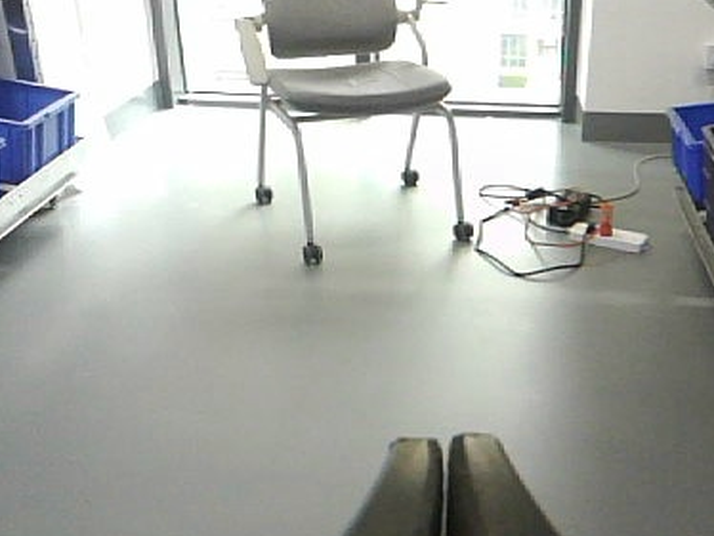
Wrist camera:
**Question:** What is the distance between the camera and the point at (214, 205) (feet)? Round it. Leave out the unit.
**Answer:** 10

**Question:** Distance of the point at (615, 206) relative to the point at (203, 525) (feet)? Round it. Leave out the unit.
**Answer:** 6

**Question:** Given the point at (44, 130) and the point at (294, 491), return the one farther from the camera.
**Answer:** point at (44, 130)

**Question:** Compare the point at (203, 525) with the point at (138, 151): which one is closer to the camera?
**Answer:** point at (203, 525)

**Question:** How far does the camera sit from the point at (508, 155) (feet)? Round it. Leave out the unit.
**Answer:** 11

